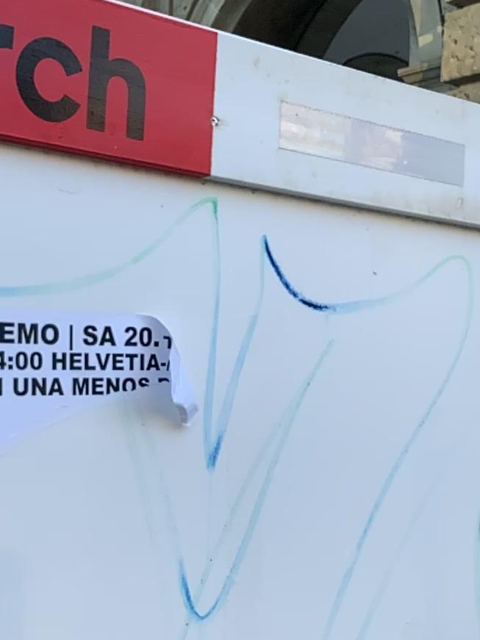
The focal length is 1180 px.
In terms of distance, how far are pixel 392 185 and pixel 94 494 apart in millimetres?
517

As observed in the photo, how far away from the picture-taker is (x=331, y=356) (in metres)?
1.33

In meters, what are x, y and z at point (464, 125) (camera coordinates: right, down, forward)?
(0.27, -0.24, 1.45)

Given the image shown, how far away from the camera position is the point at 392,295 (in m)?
1.41

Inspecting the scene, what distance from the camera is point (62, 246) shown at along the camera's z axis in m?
1.11

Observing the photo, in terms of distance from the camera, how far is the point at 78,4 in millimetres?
1093

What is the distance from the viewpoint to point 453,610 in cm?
147

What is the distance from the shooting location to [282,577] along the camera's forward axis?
129cm

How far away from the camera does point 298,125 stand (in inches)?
50.9

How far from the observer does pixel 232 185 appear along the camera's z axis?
125cm

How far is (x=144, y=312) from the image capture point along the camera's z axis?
118 centimetres

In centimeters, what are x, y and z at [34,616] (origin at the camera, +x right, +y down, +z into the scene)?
(-19, 28, 108)

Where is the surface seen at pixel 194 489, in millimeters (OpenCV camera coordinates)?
(-47, 175, 1209)
